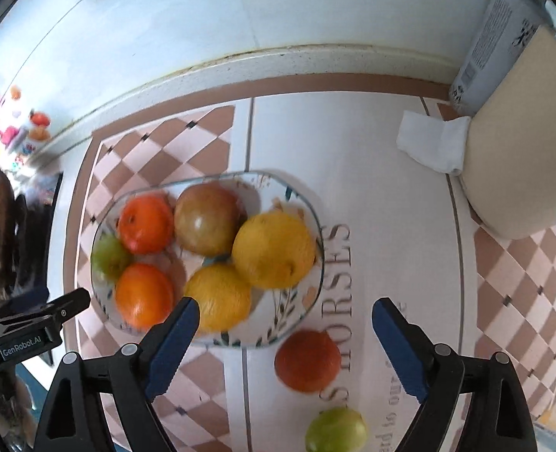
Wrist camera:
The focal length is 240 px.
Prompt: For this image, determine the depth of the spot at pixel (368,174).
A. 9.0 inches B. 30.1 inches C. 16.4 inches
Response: A

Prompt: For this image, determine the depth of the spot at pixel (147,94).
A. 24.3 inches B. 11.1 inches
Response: B

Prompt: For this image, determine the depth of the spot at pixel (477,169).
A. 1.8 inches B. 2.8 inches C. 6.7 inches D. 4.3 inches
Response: C

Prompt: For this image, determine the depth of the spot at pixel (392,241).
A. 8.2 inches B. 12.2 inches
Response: A

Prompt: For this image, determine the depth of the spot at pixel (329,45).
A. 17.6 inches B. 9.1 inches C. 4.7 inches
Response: B

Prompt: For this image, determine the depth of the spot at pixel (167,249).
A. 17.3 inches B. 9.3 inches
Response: B

